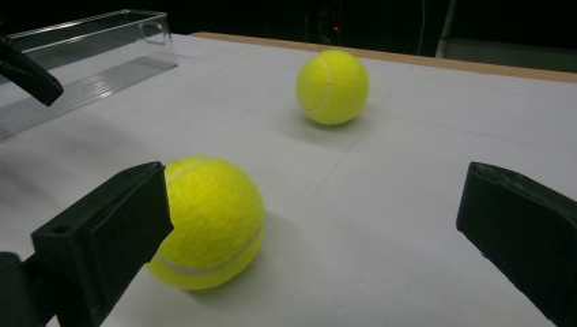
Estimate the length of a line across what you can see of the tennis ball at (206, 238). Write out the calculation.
Physical span: about 6.1 cm
Edges: (196, 288), (222, 160)
Span in the image = sqrt((222 - 196)^2 + (288 - 160)^2) = 131 px
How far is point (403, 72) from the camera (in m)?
0.374
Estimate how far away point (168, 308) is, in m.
0.150
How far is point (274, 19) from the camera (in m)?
1.417
